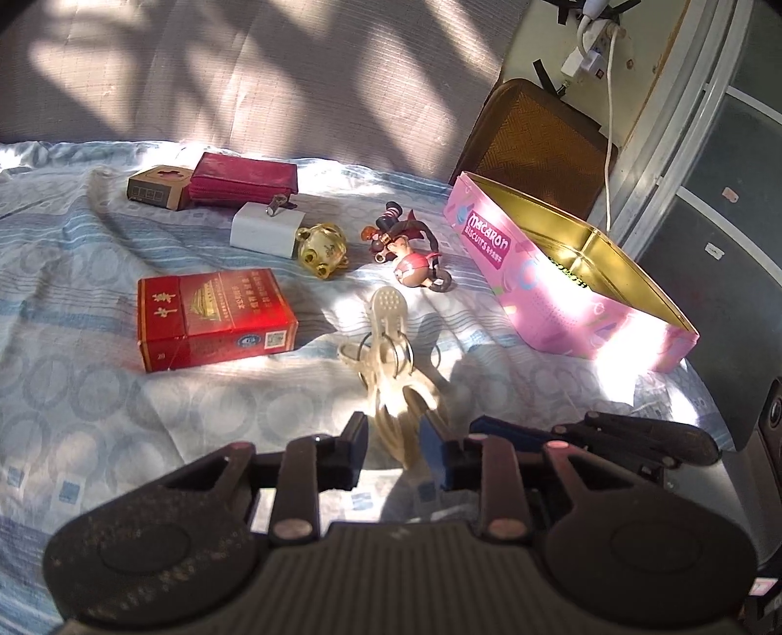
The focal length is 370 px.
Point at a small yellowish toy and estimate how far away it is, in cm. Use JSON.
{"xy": [321, 243], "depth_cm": 26.3}
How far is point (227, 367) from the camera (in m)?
0.18
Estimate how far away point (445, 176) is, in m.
0.55
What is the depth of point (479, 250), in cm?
40.4
